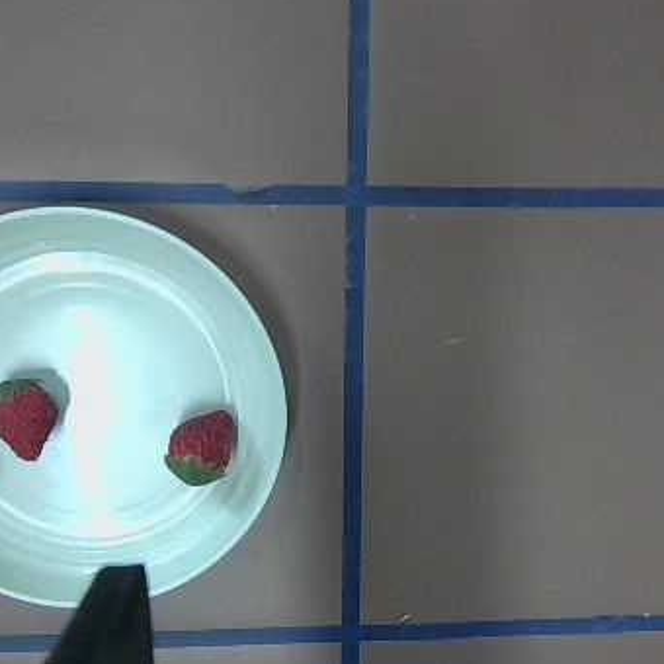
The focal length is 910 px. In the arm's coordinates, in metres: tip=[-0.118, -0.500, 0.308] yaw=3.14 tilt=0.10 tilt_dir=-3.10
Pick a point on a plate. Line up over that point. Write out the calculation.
Plate: at (83, 299)
Where the gripper would land: (335, 316)
Offset right in the image ~ -0.122 m
Offset up in the image ~ 0.014 m
Image right, in the arm's axes = (cos(yaw), sin(yaw)) = (cos(3.14), sin(3.14)) = (-1.000, 0.002)
Image up, in the arm's axes = (-sin(yaw), cos(yaw)) = (-0.002, -1.000)
Move = offset right * image right + offset up * image up = -0.122 * (-1.000, 0.002) + 0.014 * (-0.002, -1.000) = (0.122, -0.014) m
Goal = tip + move = (-0.118, -0.500) + (0.122, -0.014) = (0.004, -0.514) m
Distance to move = sqrt(0.122**2 + (-0.014)**2) = 0.123 m
Lined up before moving (within 0.02 m)? 0.123 >= 0.02, so no
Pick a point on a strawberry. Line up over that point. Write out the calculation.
Strawberry: at (200, 446)
Where the gripper would land: (335, 316)
Offset right in the image ~ -0.067 m
Offset up in the image ~ -0.055 m
Image right, in the arm's axes = (cos(yaw), sin(yaw)) = (cos(3.14), sin(3.14)) = (-1.000, 0.002)
Image up, in the arm's axes = (-sin(yaw), cos(yaw)) = (-0.002, -1.000)
Move = offset right * image right + offset up * image up = -0.067 * (-1.000, 0.002) + (-0.055) * (-0.002, -1.000) = (0.067, 0.055) m
Goal = tip + move = (-0.118, -0.500) + (0.067, 0.055) = (-0.051, -0.445) m
Distance to move = sqrt(0.067**2 + 0.055**2) = 0.087 m
Lined up before moving (within 0.02 m)? 0.087 >= 0.02, so no
